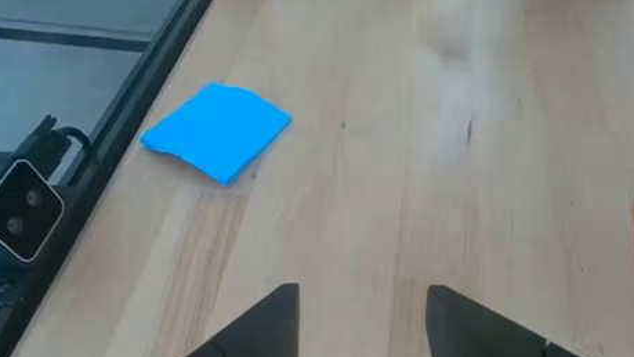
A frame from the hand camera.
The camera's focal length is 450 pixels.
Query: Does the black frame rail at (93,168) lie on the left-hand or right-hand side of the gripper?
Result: Left.
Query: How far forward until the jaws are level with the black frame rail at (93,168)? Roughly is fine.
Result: Approx. 186 millimetres.
